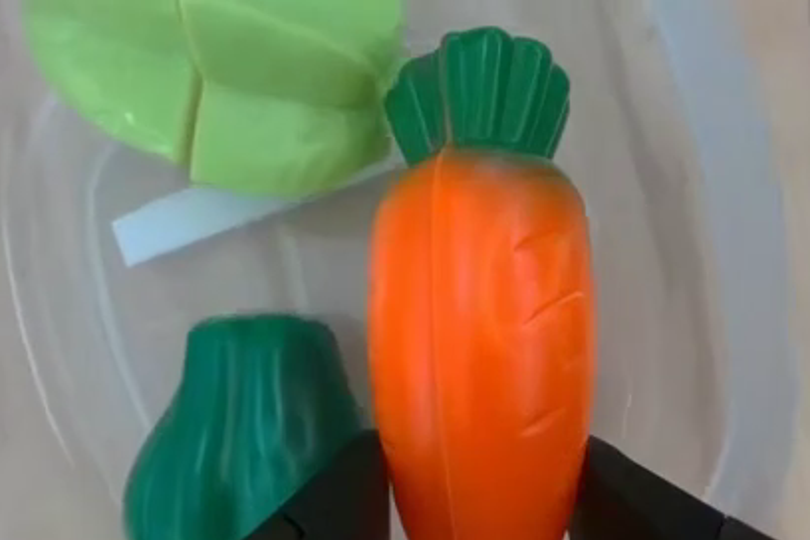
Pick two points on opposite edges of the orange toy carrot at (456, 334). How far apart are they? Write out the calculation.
True size ≈ 3.4 cm
Opposite edges: (370, 334), (592, 334)
Apparent size = 592 − 370 = 222 px
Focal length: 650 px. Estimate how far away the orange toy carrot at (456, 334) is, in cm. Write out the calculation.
Depth = focal length × true size ÷ apparent size = 650 × 3.4 ÷ 222 = 10.0 cm
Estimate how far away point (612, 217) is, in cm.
14.9
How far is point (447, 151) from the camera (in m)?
0.099
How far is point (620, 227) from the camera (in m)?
0.150
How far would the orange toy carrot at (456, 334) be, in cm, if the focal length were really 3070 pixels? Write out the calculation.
Depth = focal length × true size ÷ apparent size = 3070 × 3.4 ÷ 222 = 47.0 cm
